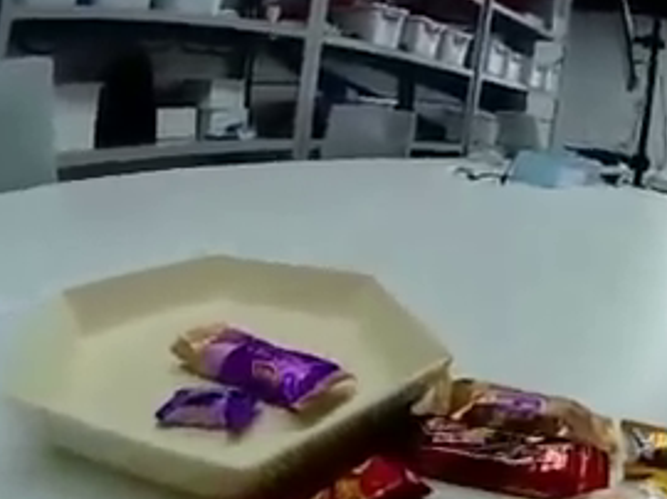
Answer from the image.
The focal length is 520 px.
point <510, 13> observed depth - 344.3 centimeters
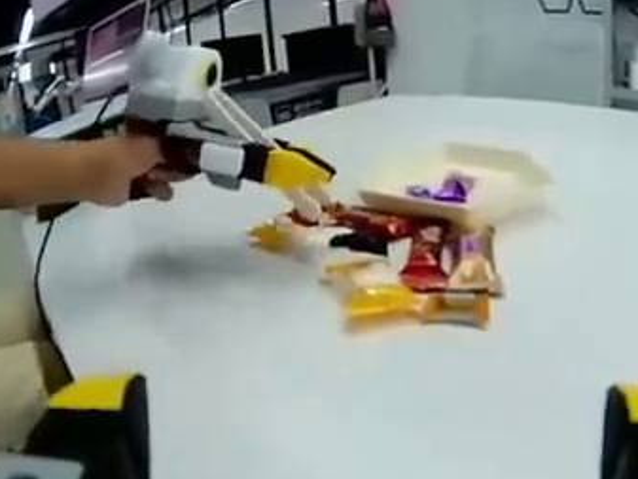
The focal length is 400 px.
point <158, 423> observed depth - 19.2 centimeters
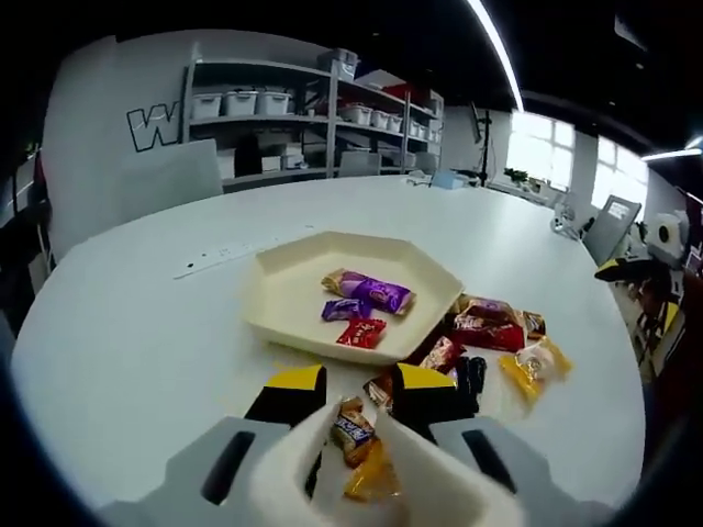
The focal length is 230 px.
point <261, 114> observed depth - 161.0 centimeters
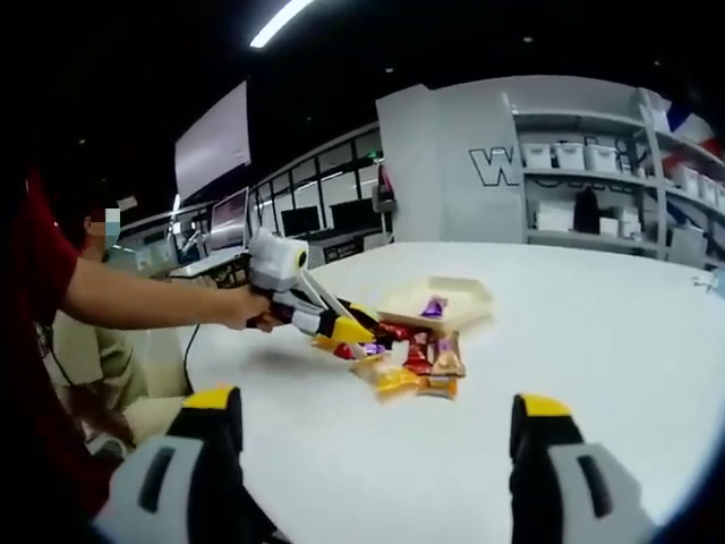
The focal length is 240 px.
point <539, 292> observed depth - 41.6 centimeters
